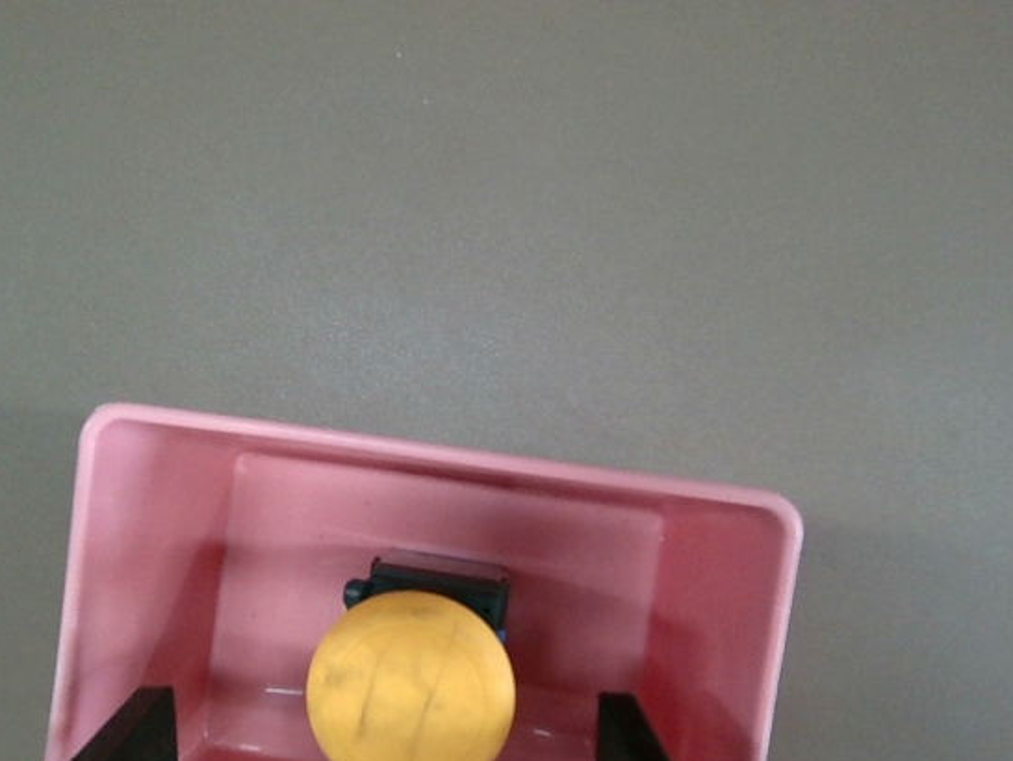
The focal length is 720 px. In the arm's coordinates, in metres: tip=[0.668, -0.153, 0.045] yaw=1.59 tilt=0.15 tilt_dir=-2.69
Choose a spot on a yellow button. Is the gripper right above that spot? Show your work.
Yellow button: pixel (409, 676)
Going straight down, the gripper lands at: (393, 709)
Error right in the picture ~ 0.006 m
Error up in the picture ~ 0.018 m
Picture right, in the arm's axes = (cos(yaw), sin(yaw)) = (cos(1.59), sin(1.59)) = (-0.019, 1.000)
Picture up, in the arm's axes = (-sin(yaw), cos(yaw)) = (-1.000, -0.019)
Move = error right * picture right + error up * picture up = 0.006 * (-0.019, 1.000) + 0.018 * (-1.000, -0.019) = (-0.018, 0.006) m
New position = tip + move = (0.668, -0.153) + (-0.018, 0.006) = (0.650, -0.147) m
Length of the move = sqrt((-0.018)**2 + 0.006**2) = 0.019 m
Lined up (within 0.02 m)? 0.019 < 0.02, so yes
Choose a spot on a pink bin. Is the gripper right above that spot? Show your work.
Pink bin: pixel (223, 529)
Going straight down, the gripper lands at: (393, 709)
Error right in the picture ~ -0.055 m
Error up in the picture ~ 0.037 m
Picture right, in the arm's axes = (cos(yaw), sin(yaw)) = (cos(1.59), sin(1.59)) = (-0.019, 1.000)
Picture up, in the arm's axes = (-sin(yaw), cos(yaw)) = (-1.000, -0.019)
Move = error right * picture right + error up * picture up = -0.055 * (-0.019, 1.000) + 0.037 * (-1.000, -0.019) = (-0.036, -0.056) m
New position = tip + move = (0.668, -0.153) + (-0.036, -0.056) = (0.632, -0.209) m
Length of the move = sqrt((-0.036)**2 + (-0.056)**2) = 0.067 m
Lined up (within 0.02 m)? 0.067 >= 0.02, so no
